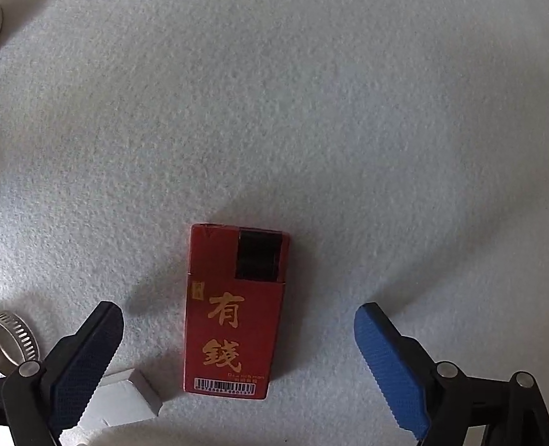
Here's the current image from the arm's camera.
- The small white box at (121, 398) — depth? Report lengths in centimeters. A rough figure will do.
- Around 10 centimeters.
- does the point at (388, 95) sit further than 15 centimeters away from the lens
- Nope.
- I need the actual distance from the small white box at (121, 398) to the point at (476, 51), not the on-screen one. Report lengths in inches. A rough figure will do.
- Around 9 inches.
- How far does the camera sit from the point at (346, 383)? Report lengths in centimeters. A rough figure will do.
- Around 12 centimeters.
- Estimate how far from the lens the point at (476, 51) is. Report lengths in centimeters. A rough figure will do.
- Around 11 centimeters.
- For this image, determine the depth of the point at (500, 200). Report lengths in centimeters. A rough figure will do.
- Around 12 centimeters.
